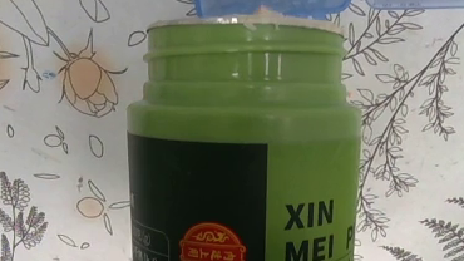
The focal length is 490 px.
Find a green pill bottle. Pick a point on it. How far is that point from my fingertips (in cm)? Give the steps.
Where the fingertips would meet: pixel (244, 259), depth ~ 14.9 cm
Green pill bottle: pixel (243, 127), depth ~ 8.2 cm
Forward = object depth - fingertip depth = 8.2 - 14.9 = -6.7 cm
Right of the fingertips ~ 0.1 cm
Down from the fingertips ~ -3.1 cm
Distance = sqrt(forward**2 + right**2 + down**2) = sqrt((-6.7)**2 + 0.1**2 + (-3.1)**2) = 7.4 cm
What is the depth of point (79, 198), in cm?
17.5
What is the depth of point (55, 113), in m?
0.156
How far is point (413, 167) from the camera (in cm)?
17.4
